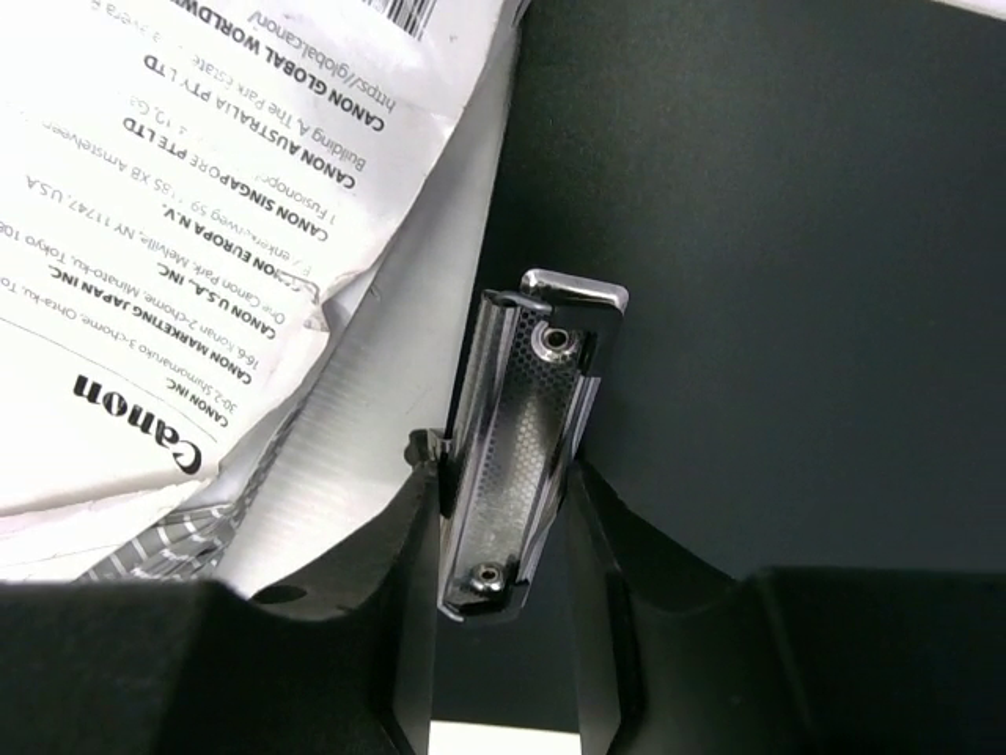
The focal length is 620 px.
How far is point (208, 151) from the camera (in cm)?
10.0
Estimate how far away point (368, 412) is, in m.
0.14
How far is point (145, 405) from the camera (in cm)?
12.0
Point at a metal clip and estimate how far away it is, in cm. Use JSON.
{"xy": [546, 334], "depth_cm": 11.2}
